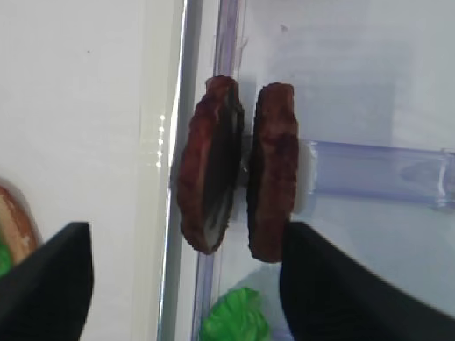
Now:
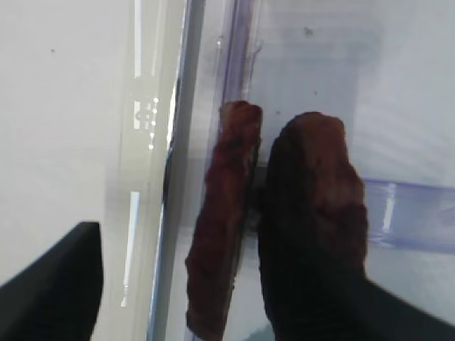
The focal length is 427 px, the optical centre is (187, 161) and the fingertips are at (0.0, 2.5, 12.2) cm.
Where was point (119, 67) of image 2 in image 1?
[139, 60]
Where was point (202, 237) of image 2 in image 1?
[186, 160]
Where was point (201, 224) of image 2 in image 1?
[185, 153]
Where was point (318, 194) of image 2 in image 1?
[265, 129]
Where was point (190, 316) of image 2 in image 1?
[182, 225]
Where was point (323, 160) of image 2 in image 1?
[271, 109]
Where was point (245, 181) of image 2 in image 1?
[215, 124]
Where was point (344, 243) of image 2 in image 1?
[280, 159]
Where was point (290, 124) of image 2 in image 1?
[259, 94]
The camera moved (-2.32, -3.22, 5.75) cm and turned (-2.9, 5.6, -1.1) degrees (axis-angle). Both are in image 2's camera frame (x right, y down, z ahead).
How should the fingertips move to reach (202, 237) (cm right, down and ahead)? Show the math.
In image 1: (186, 160)
Lens distortion: small
Without the rotation = (186, 160) rotated by (2.9, -5.6, 1.1) degrees = (144, 138)
Shift in y = 138 - 237 = -99 px
Pixels from centre = 138 - 161 = -23 px
Depth = (focal length * move down - pixels from centre * move ahead) / shift = (427 * (-3.22) - (-23) * 5.75) / (-99) = (-1374.94 - (-132.25)) / (-99) = -1242.69 / (-99) = 12.6 cm
Right of the camera = (x - centre x) * depth / focal length = (202 - 187) * 12.6 / 427 = 0.4 cm
Down from the camera = (y - centre y) * depth / focal length = (237 - 161) * 12.6 / 427 = 2.2 cm
From the fingertips = (right, down, depth) - fingertips = (0.4, 2.2, 12.6) - (0.0, 2.5, 12.2) = (0.4, -0.3, 0.4) cm
If I closed now, would that point be between the fingertips? yes
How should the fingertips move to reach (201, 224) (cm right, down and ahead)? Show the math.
In image 1: (185, 153)
Lens distortion: small
Without the rotation = (185, 153) rotated by (2.9, -5.6, 1.1) degrees = (143, 131)
Shift in y = 131 - 224 = -93 px
Pixels from centre = 131 - 161 = -30 px
Depth = (focal length * move down - pixels from centre * move ahead) / shift = (427 * (-3.22) - (-30) * 5.75) / (-93) = (-1374.94 - (-172.5)) / (-93) = -1202.44 / (-93) = 12.9 cm
Right of the camera = (x - centre x) * depth / focal length = (201 - 187) * 12.9 / 427 = 0.4 cm
Down from the camera = (y - centre y) * depth / focal length = (224 - 161) * 12.9 / 427 = 1.9 cm
From the fingertips = (right, down, depth) - fingertips = (0.4, 1.9, 12.9) - (0.0, 2.5, 12.2) = (0.4, -0.6, 0.7) cm
If I closed now, would that point be between the fingertips? maybe
